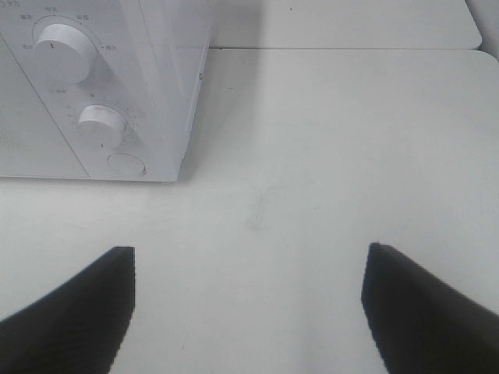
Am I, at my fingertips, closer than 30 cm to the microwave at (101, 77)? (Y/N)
Y.
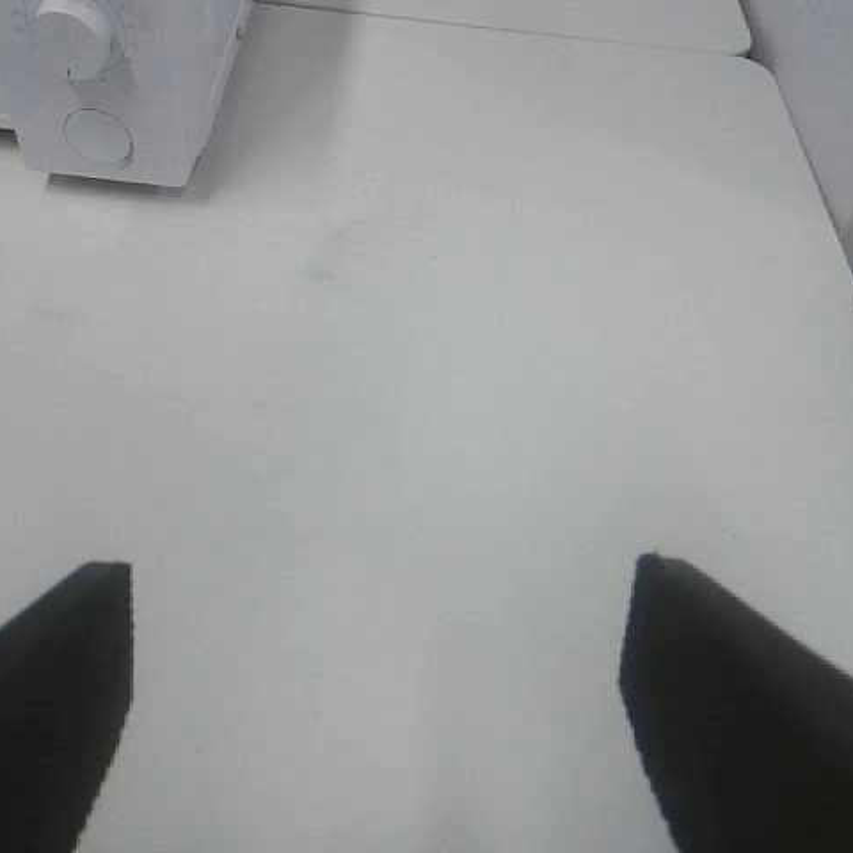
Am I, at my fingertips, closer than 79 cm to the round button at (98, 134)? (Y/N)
Y.
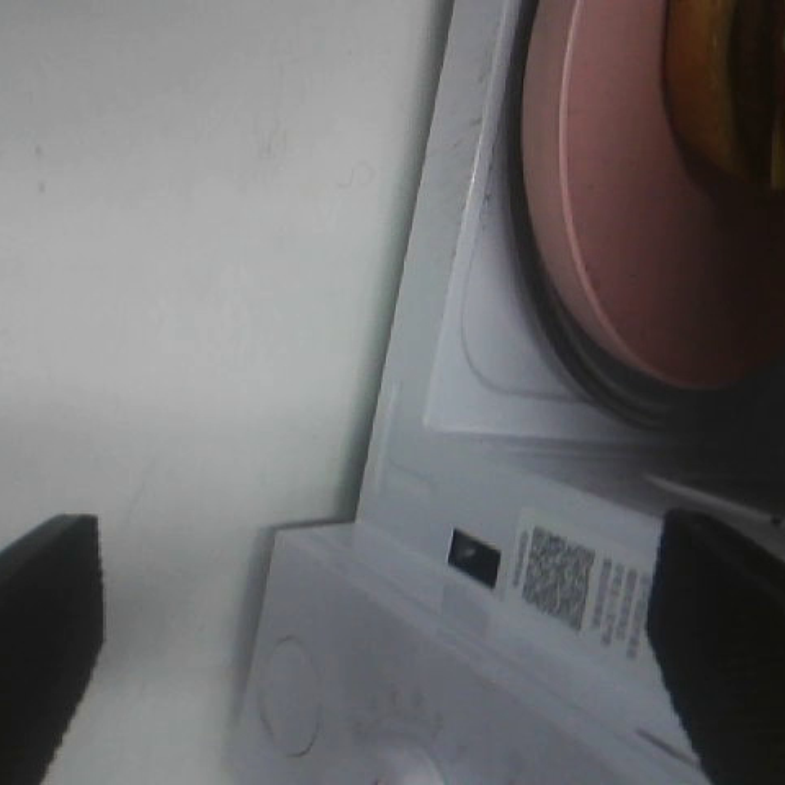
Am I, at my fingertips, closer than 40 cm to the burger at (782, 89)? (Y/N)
Y.
